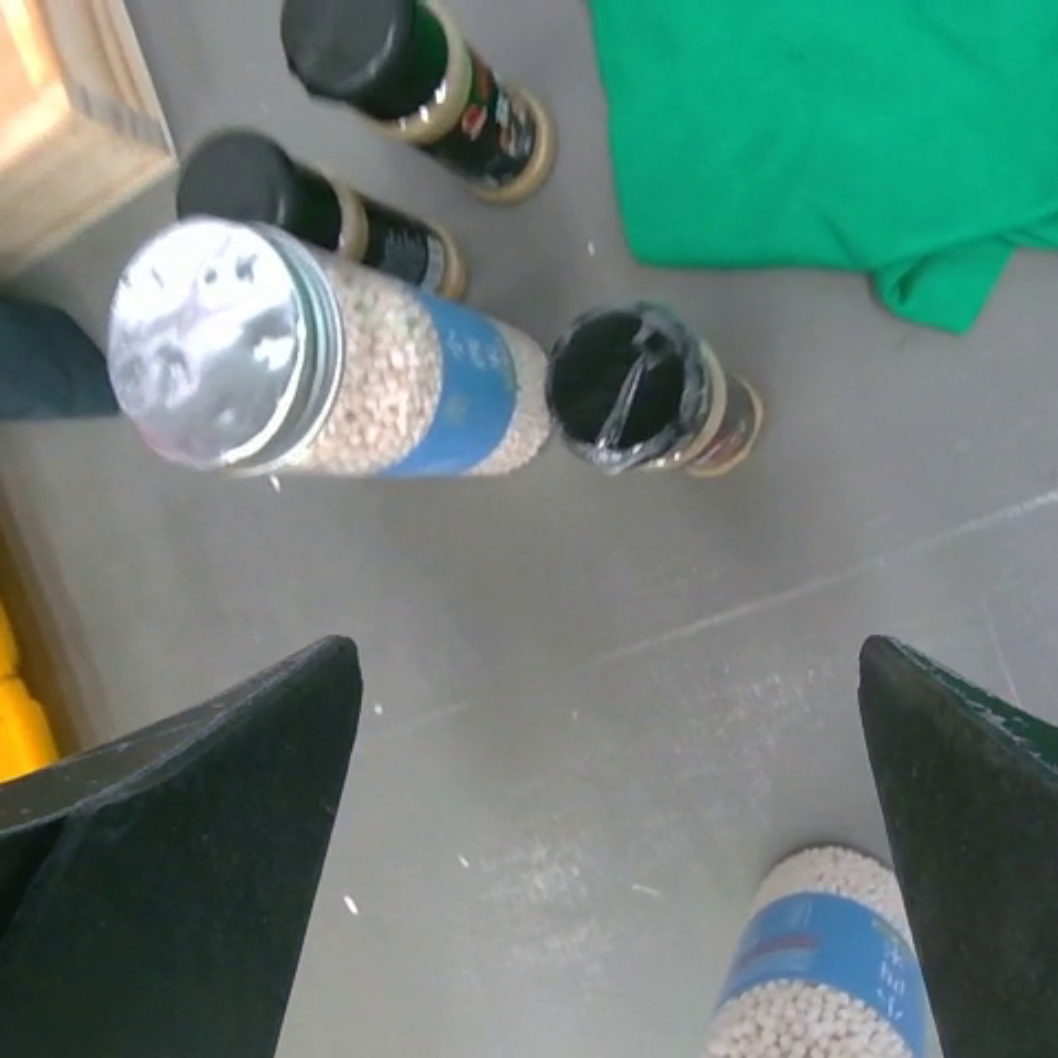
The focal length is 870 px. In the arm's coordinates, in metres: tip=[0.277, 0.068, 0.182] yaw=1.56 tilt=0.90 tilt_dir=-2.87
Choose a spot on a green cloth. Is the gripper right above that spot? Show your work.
Green cloth: pixel (902, 142)
Going straight down, the gripper lands at: (768, 585)
Gap right in the image ~ 0.045 m
Gap up in the image ~ 0.141 m
Image right, in the arm's axes = (cos(yaw), sin(yaw)) = (cos(1.56), sin(1.56)) = (0.011, 1.000)
Image up, in the arm's axes = (-sin(yaw), cos(yaw)) = (-1.000, 0.011)
Move = gap right * image right + gap up * image up = 0.045 * (0.011, 1.000) + 0.141 * (-1.000, 0.011) = (-0.141, 0.047) m
Goal = tip + move = (0.277, 0.068) + (-0.141, 0.047) = (0.136, 0.115) m
Distance to move = sqrt((-0.141)**2 + 0.047**2) = 0.149 m
Lined up (within 0.02 m)? 0.149 >= 0.02, so no
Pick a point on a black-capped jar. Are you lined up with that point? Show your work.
Black-capped jar: pixel (236, 177)
Going straight down, the gripper lands at: (768, 585)
Gap right in the image ~ -0.130 m
Gap up in the image ~ 0.118 m
Image right, in the arm's axes = (cos(yaw), sin(yaw)) = (cos(1.56), sin(1.56)) = (0.011, 1.000)
Image up, in the arm's axes = (-sin(yaw), cos(yaw)) = (-1.000, 0.011)
Move = gap right * image right + gap up * image up = -0.130 * (0.011, 1.000) + 0.118 * (-1.000, 0.011) = (-0.119, -0.129) m
Goal = tip + move = (0.277, 0.068) + (-0.119, -0.129) = (0.158, -0.061) m
Distance to move = sqrt((-0.119)**2 + (-0.129)**2) = 0.176 m
Lined up (within 0.02 m)? 0.176 >= 0.02, so no
